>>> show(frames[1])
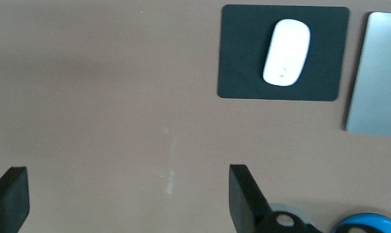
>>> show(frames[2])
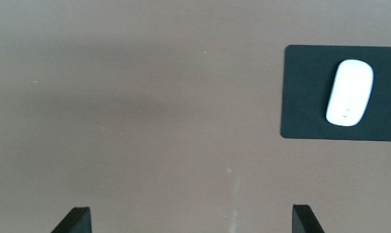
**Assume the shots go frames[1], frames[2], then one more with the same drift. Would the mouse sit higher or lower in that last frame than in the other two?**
lower

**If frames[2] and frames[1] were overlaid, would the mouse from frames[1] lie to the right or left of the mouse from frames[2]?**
left

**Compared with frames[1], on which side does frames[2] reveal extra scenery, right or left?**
left

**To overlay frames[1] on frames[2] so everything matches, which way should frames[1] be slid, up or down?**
down

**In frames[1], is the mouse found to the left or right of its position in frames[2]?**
left

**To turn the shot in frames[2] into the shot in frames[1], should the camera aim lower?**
yes

